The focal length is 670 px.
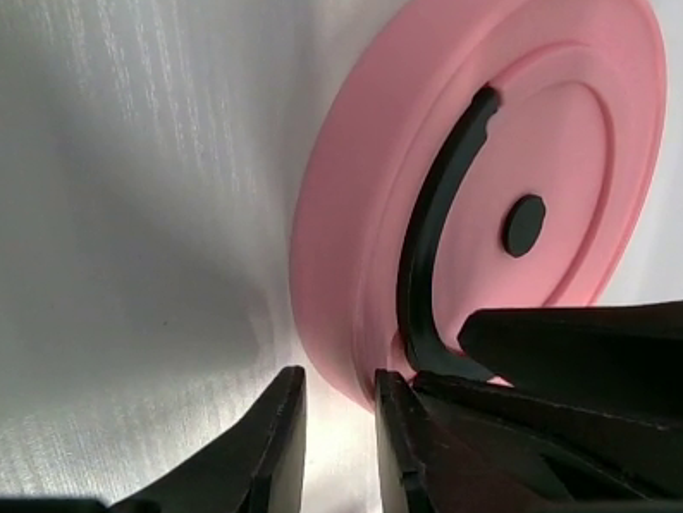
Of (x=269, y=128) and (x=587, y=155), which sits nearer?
(x=269, y=128)

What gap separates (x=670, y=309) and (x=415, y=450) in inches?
2.57

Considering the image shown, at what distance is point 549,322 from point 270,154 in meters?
0.067

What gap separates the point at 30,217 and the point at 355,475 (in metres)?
0.125

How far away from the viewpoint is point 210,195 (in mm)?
124

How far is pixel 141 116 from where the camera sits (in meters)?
0.110

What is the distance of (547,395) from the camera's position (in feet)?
0.503

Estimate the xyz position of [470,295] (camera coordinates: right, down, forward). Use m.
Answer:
(0.032, 0.010, 0.168)

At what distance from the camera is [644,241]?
27.2 cm

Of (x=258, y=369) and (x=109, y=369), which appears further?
(x=258, y=369)

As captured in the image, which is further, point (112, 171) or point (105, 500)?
point (105, 500)

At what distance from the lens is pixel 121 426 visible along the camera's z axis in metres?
0.130

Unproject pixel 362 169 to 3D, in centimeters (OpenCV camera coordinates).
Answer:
(0.4, -1.6, 12.8)

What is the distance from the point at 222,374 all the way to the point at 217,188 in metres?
0.042

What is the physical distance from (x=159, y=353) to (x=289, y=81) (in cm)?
5.7

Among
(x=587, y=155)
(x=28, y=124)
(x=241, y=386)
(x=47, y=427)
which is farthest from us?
(x=587, y=155)

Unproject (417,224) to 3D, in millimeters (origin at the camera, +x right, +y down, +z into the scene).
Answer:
(15, -6, 137)

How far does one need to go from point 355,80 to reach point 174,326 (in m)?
0.060

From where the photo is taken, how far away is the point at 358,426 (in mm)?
185

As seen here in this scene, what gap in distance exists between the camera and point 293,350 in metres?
0.155

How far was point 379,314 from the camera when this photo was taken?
5.51 inches

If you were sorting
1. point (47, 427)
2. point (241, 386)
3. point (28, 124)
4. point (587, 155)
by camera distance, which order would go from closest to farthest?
1. point (28, 124)
2. point (47, 427)
3. point (241, 386)
4. point (587, 155)

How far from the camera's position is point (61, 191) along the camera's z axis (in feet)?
0.346
